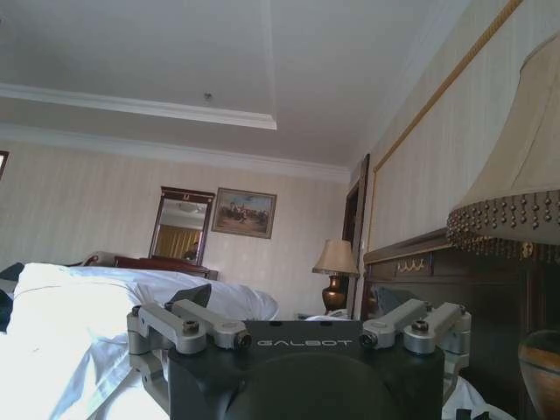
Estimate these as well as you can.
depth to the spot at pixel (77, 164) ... 4.56 m.
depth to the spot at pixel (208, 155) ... 4.55 m.
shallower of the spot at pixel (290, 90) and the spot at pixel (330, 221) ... The spot at pixel (290, 90).
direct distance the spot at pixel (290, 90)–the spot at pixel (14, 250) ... 4.06 m.
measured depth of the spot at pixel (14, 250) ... 4.35 m.
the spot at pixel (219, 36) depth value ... 2.47 m.
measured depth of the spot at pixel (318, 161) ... 4.36 m.
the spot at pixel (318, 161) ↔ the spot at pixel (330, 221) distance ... 0.78 m.
